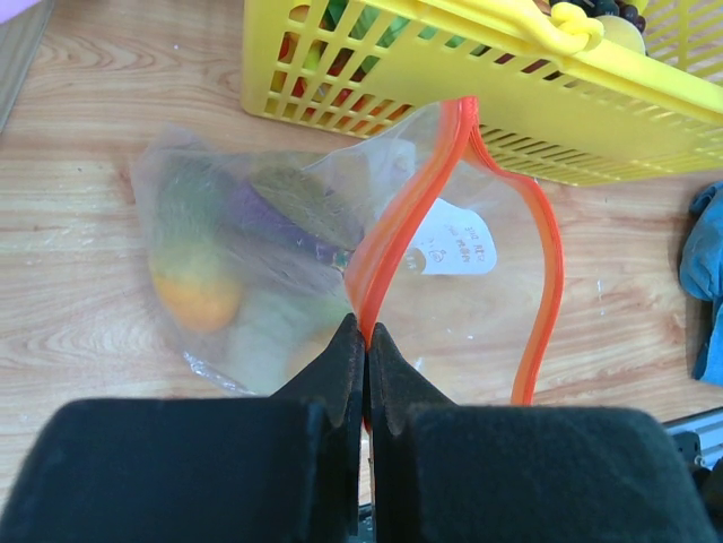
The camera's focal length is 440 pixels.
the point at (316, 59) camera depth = 25.3 cm.
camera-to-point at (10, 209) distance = 30.2 cm.
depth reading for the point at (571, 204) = 50.7 cm.
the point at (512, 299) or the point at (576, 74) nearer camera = The point at (576, 74).
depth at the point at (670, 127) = 28.9 cm.
